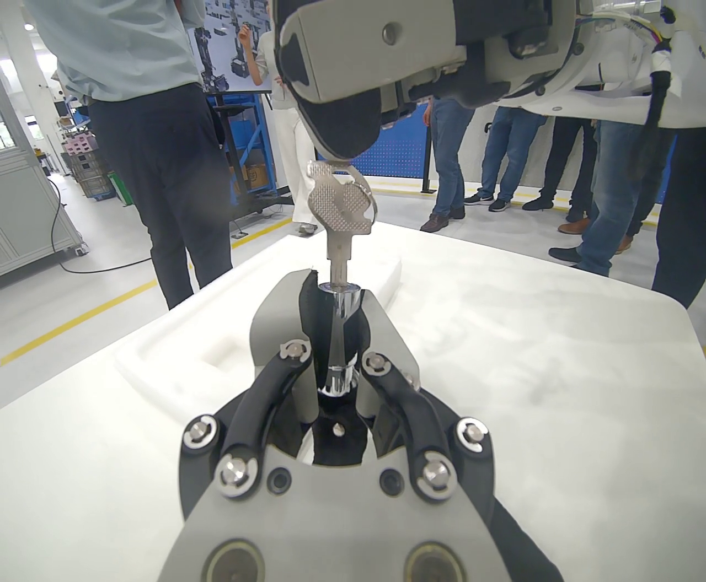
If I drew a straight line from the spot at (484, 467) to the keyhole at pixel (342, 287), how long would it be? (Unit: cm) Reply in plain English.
Looks like 7.4 centimeters.

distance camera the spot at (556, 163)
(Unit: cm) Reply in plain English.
Roughly 193.4 centimeters.

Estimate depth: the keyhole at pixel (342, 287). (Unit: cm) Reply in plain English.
The depth is 11.0 centimeters.

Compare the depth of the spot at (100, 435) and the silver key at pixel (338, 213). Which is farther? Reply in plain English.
I'd go with the spot at (100, 435).

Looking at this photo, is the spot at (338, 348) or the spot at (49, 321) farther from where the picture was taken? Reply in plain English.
Farther: the spot at (49, 321)

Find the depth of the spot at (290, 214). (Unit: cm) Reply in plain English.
About 265.3 centimeters from the camera.

